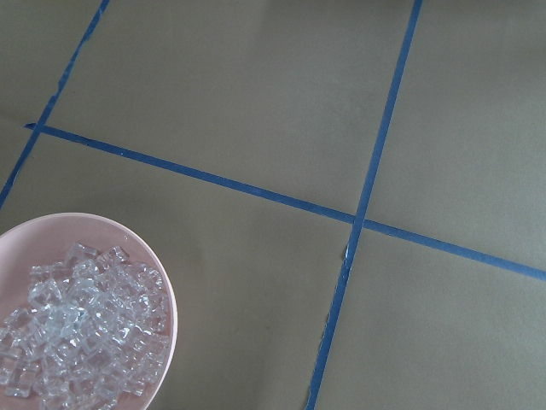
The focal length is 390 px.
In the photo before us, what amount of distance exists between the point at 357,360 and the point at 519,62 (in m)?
0.413

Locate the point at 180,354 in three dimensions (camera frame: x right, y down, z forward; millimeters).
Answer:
(-97, 156, 408)

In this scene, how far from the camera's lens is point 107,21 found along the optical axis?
0.525 meters

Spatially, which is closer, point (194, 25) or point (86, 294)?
point (86, 294)

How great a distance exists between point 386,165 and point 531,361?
250 millimetres

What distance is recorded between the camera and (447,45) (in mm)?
501

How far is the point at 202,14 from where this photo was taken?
52.4 centimetres

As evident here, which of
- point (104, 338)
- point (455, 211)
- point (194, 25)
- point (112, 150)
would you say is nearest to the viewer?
point (104, 338)

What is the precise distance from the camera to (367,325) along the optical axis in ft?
1.351

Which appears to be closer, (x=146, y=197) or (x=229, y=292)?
(x=229, y=292)

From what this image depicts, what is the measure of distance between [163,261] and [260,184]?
0.138 metres

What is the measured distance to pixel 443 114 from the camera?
0.475 metres

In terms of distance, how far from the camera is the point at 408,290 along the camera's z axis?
42.0 centimetres

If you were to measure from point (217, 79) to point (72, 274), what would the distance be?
280mm

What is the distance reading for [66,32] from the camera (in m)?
0.523

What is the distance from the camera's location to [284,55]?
1.651ft

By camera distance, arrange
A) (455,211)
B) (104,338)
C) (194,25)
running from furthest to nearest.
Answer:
1. (194,25)
2. (455,211)
3. (104,338)

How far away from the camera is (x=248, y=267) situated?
1.415ft

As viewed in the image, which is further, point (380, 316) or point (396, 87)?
point (396, 87)

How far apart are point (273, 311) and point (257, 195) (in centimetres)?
13.0

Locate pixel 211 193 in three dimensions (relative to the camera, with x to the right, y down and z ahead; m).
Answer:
(-0.073, -0.012, 0.456)

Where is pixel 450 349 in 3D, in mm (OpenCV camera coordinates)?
(180, 149, 403)

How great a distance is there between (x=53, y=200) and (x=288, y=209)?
10.78 inches
